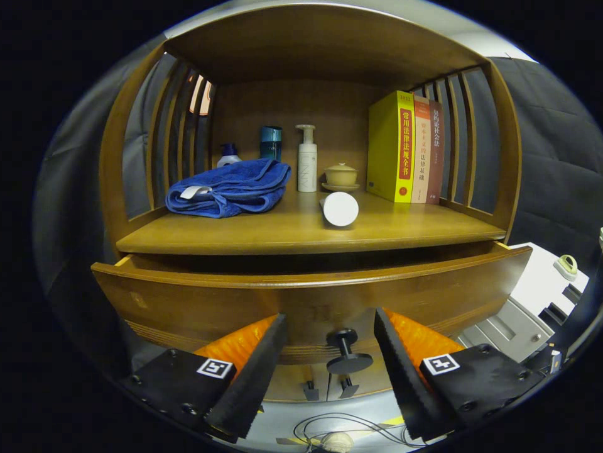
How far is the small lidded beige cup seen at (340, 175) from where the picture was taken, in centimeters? Approximately 44.6 centimeters.
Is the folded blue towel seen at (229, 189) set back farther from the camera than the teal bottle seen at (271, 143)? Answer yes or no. No.
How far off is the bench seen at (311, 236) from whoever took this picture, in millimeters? Approximately 203 millimeters.
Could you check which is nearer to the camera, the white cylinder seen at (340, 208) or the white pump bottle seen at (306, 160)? The white cylinder.
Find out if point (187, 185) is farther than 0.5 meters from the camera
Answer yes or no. No.
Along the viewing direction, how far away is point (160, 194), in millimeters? Approximately 288 millimeters.
